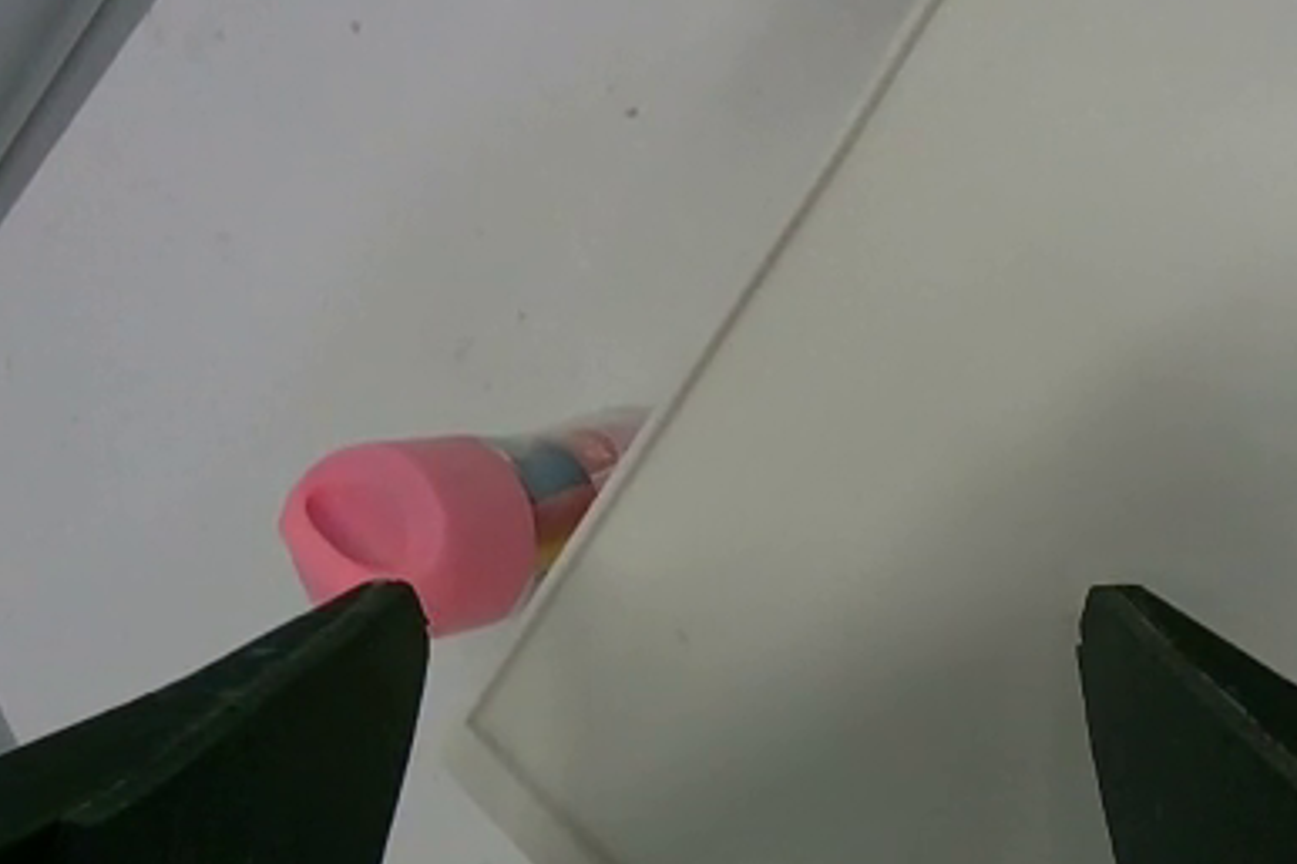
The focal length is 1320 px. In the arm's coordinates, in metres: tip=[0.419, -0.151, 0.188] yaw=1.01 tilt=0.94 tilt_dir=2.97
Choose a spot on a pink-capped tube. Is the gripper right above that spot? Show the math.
Pink-capped tube: pixel (404, 526)
Going straight down, the gripper lands at: (821, 592)
Error right in the image ~ -0.108 m
Error up in the image ~ 0.001 m
Image right, in the arm's axes = (cos(yaw), sin(yaw)) = (cos(1.01), sin(1.01)) = (0.532, 0.847)
Image up, in the arm's axes = (-sin(yaw), cos(yaw)) = (-0.847, 0.532)
Move = error right * image right + error up * image up = -0.108 * (0.532, 0.847) + 0.001 * (-0.847, 0.532) = (-0.058, -0.091) m
New position = tip + move = (0.419, -0.151) + (-0.058, -0.091) = (0.361, -0.242) m
Distance to move = sqrt((-0.058)**2 + (-0.091)**2) = 0.108 m
Lined up (within 0.02 m)? 0.108 >= 0.02, so no
